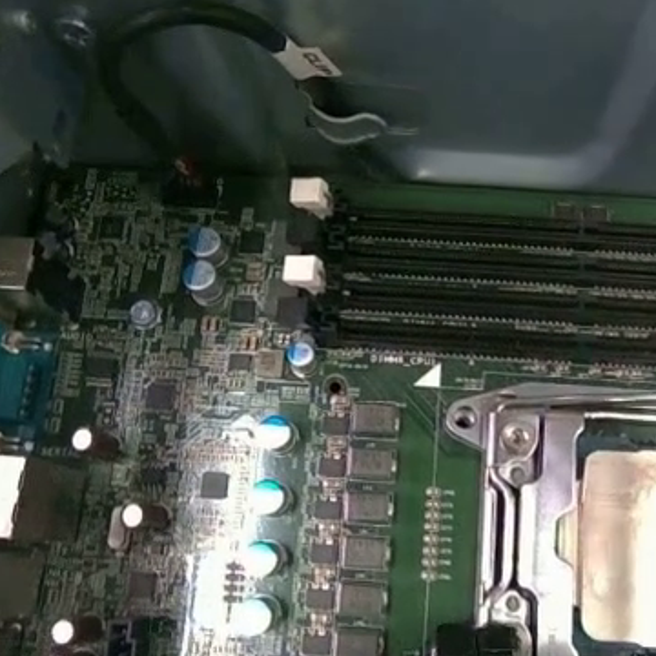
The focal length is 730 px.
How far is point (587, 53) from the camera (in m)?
0.146
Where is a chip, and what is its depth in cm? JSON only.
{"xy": [372, 418], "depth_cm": 17.4}
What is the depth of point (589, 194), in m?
0.191
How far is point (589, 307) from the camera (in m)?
0.182
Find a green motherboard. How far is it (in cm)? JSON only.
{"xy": [365, 589], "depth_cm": 16.5}
